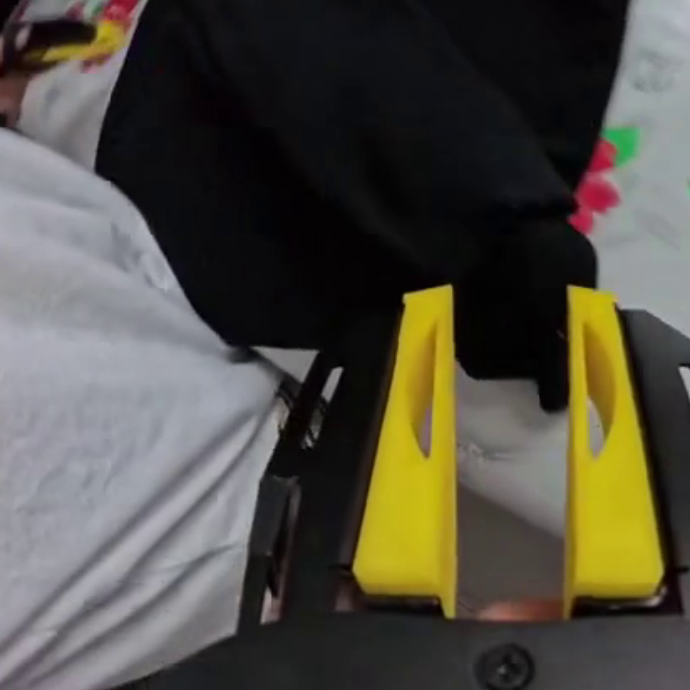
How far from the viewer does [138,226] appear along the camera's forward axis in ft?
1.16

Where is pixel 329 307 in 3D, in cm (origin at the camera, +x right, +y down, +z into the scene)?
(-1.0, -2.2, 28.5)

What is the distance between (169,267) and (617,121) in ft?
1.05

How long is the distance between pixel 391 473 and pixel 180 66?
40.0 centimetres

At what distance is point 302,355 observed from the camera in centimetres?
30.2

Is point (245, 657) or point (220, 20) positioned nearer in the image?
point (245, 657)

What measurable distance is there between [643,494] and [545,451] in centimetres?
17.4

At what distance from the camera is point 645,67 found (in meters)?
0.19

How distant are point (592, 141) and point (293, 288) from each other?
0.649 feet

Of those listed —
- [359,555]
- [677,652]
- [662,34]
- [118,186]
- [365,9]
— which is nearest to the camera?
[677,652]

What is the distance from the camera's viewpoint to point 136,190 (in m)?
0.37

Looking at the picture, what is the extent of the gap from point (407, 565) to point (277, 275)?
0.838 feet

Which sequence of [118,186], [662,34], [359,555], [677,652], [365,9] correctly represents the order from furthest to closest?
[118,186] > [365,9] > [662,34] > [359,555] > [677,652]

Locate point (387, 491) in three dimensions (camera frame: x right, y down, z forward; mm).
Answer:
(6, 24, 74)

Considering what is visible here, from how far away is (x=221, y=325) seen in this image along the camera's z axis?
12.98 inches

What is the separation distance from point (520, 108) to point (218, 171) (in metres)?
0.21

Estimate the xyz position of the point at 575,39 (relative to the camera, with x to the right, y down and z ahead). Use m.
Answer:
(0.122, -0.176, 0.208)

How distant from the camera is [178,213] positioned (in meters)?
0.34

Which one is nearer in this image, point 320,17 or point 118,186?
point 320,17

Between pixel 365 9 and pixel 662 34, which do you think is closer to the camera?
pixel 662 34

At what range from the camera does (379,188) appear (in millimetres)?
255

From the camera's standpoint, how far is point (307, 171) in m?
0.28

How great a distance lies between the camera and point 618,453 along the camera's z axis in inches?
2.63
